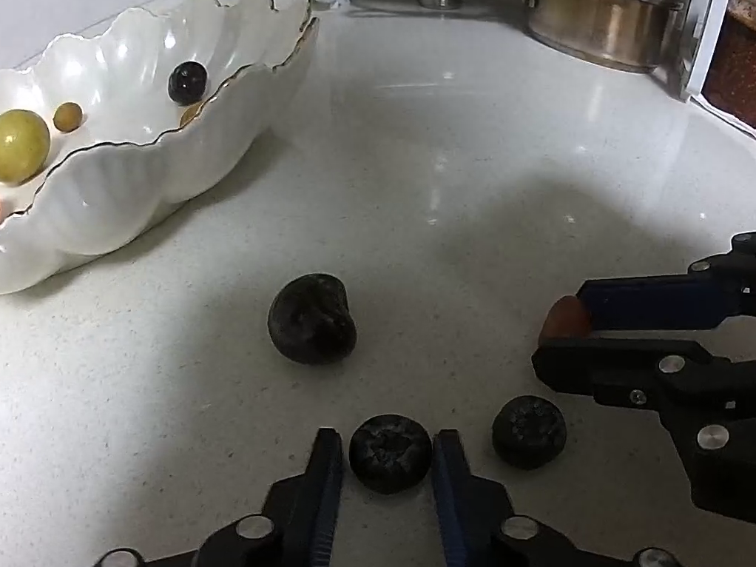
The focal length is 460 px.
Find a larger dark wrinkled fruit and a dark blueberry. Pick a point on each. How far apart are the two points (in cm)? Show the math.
Larger dark wrinkled fruit: pixel (311, 326), depth ≈ 13.3 cm
Dark blueberry: pixel (389, 446), depth ≈ 11.7 cm
Difference in the image plane ≈ 3.9 cm
Depth difference = 13.3 - 11.7 = 1.6 cm
Distance = sqrt(difference in the image plane^2 + depth difference^2) = sqrt(3.9^2 + 1.6^2) = 4.2 cm
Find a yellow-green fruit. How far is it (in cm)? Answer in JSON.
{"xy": [15, 146], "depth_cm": 18.7}
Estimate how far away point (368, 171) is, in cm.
21.3
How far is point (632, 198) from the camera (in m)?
0.208
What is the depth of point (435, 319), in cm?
15.8
